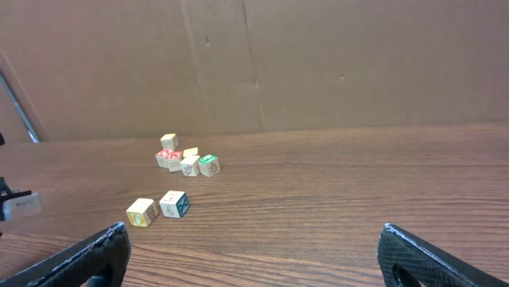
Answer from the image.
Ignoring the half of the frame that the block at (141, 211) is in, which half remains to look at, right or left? Right
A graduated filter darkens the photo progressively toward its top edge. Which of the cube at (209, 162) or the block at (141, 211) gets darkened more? The cube
